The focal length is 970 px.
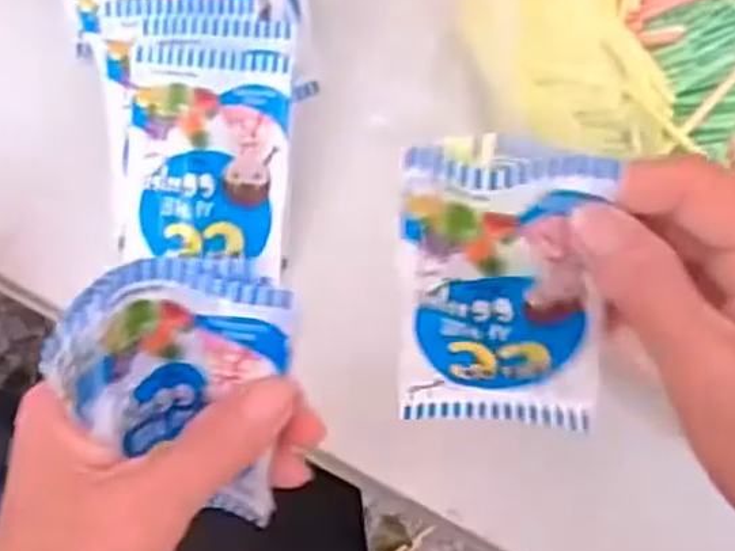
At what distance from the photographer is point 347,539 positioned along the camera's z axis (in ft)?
1.914

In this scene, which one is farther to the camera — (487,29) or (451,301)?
(487,29)

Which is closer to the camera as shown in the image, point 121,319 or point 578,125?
point 121,319

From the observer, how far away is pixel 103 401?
0.279 meters

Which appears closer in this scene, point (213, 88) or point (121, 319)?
point (121, 319)

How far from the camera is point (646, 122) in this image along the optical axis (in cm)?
39.1

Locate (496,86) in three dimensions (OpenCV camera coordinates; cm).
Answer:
(5.6, -8.2, 42.0)

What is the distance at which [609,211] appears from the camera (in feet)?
0.913

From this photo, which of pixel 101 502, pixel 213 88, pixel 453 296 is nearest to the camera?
pixel 101 502

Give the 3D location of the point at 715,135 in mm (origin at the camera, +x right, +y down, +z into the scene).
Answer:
(137, -55, 387)

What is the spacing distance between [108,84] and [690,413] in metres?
0.272

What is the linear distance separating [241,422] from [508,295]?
9.0 cm

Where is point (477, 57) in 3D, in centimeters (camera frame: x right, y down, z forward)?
(4.8, -9.6, 42.7)

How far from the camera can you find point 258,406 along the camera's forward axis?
288 mm

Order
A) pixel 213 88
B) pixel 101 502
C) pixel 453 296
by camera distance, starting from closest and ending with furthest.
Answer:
1. pixel 101 502
2. pixel 453 296
3. pixel 213 88

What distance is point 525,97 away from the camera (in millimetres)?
408

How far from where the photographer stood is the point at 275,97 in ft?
1.300

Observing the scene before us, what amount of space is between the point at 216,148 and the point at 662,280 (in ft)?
0.651

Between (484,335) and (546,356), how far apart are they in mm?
23

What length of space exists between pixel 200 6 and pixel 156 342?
0.583 ft

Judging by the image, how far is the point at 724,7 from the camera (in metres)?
0.410

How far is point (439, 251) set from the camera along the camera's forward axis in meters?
0.298

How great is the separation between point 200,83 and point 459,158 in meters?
0.156
